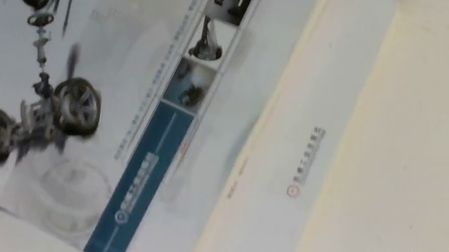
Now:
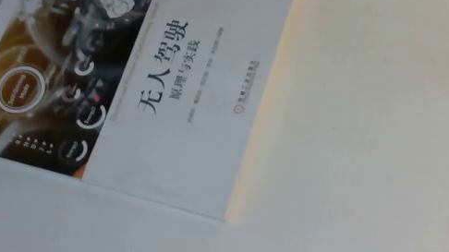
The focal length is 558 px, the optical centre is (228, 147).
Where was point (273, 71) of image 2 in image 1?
[344, 144]
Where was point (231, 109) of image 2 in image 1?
[285, 190]
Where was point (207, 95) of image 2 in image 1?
[256, 167]
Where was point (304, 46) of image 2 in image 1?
[389, 113]
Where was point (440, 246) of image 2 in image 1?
out of view
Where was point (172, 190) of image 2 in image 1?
out of view
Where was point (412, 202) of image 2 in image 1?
out of view
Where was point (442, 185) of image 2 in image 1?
out of view
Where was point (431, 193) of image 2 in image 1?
out of view
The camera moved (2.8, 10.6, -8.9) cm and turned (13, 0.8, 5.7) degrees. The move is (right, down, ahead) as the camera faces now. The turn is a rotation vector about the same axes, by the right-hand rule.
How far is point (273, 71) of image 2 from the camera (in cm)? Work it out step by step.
Match in image 1: (344, 144)
Lens distortion: small
Corrected for the turn = (344, 144) rotated by (-13, -0.8, -5.7) degrees = (344, 261)
Parallax in y = 261 − 71 = 190 px
Pixels from centre = 261 − 147 = 114 px
Depth = (focal length × move down − pixels from centre × move ahead) ÷ parallax = (558 × 10.6 − 114 × (-8.9)) ÷ 190 = (5914.8 − (-1014.6)) ÷ 190 = 6929.4 ÷ 190 = 36.5 cm
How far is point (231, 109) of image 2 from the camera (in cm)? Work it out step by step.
Match in image 1: (285, 190)
Lens distortion: small
Corrected for the turn = (285, 190) rotated by (-13, -0.8, -5.7) degrees = (290, 316)
Parallax in y = 316 − 109 = 207 px
Pixels from centre = 316 − 147 = 169 px
Depth = (focal length × move down − pixels from centre × move ahead) ÷ parallax = (558 × 10.6 − 169 × (-8.9)) ÷ 207 = (5914.8 − (-1504.1)) ÷ 207 = 7418.9 ÷ 207 = 35.8 cm
